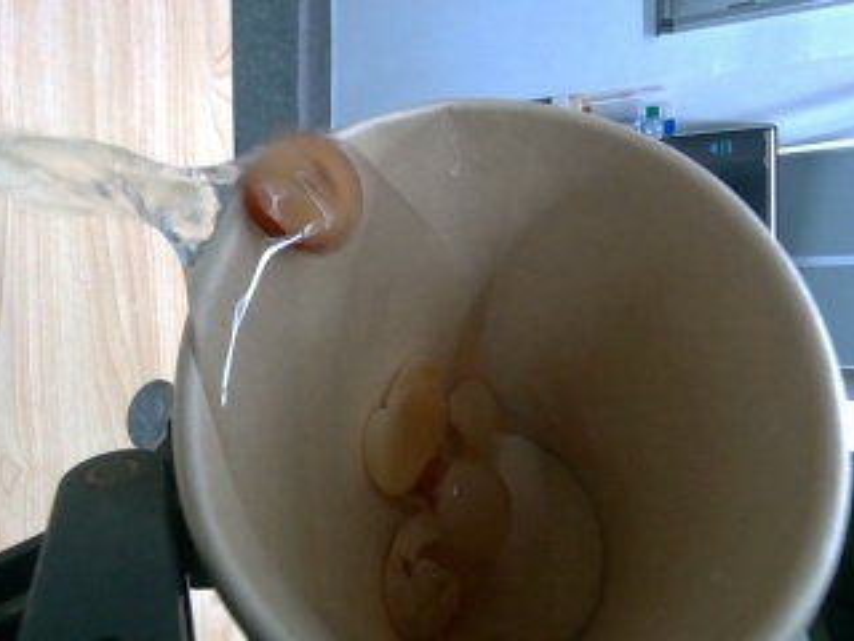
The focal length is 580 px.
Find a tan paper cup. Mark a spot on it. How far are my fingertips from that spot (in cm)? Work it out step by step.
Where the fingertips would meet: at (466, 354), depth ~ 11.2 cm
Tan paper cup: at (556, 260), depth ~ 10.4 cm
Ahead = object depth - fingertip depth = 10.4 - 11.2 = -0.8 cm
Right of the fingertips ~ 1.6 cm
Down from the fingertips ~ -1.7 cm
Total distance = sqrt(ahead**2 + right**2 + down**2) = sqrt((-0.8)**2 + 1.6**2 + (-1.7)**2) = 2.5 cm
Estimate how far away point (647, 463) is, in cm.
10.0
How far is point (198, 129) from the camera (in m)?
0.43
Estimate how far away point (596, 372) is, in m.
0.11
